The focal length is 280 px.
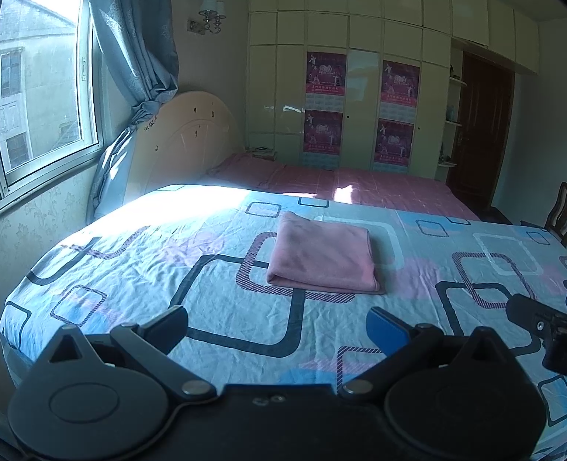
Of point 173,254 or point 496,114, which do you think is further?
point 496,114

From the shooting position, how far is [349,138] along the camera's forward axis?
2.65 m

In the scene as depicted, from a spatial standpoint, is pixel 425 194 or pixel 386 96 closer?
pixel 425 194

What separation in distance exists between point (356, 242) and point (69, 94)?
1.25 m

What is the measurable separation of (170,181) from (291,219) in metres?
1.00

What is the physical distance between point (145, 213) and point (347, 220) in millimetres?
633

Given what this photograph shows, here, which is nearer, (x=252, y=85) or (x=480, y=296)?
(x=480, y=296)

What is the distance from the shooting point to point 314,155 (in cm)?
280.3

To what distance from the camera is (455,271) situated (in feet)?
2.02

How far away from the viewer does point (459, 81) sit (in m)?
2.14

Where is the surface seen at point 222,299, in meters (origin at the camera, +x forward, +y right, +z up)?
(0.505, -0.117, -0.132)

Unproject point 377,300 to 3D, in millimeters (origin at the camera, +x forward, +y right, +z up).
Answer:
(525, 192, -140)

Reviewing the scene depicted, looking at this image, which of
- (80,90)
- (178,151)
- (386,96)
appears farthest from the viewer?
(386,96)

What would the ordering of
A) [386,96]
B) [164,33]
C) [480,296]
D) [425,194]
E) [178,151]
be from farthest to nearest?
[386,96] → [425,194] → [178,151] → [164,33] → [480,296]

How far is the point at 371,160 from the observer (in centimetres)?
271.5

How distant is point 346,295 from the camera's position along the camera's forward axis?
0.54 meters

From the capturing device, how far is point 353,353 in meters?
0.41

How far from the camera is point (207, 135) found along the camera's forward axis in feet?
5.96

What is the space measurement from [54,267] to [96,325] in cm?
26.1

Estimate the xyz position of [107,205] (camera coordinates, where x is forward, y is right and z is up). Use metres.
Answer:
(0.979, -0.733, 0.112)

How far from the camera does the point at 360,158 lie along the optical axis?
272.8cm

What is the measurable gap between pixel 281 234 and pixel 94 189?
85.2 cm

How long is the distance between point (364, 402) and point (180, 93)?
1745mm
